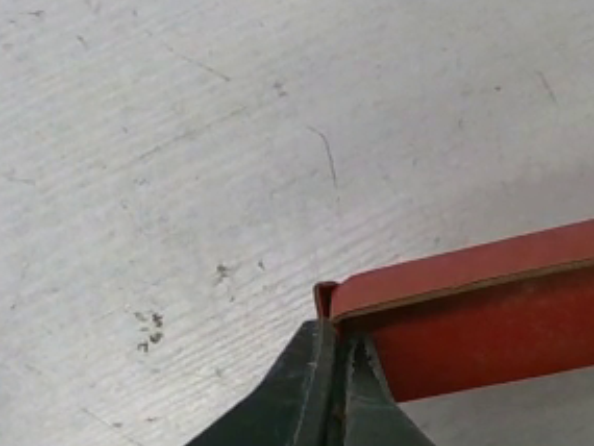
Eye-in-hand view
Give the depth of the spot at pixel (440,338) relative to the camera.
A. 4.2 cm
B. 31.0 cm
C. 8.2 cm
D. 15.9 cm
D. 15.9 cm

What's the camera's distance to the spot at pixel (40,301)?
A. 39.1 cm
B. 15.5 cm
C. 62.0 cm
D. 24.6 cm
D. 24.6 cm

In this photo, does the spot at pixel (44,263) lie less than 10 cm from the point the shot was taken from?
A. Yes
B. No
B. No

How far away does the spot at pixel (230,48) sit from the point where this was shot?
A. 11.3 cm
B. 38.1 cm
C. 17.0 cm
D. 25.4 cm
D. 25.4 cm

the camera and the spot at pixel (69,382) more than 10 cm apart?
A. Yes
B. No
A. Yes

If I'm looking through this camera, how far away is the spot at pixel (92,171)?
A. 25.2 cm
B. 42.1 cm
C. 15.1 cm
A. 25.2 cm

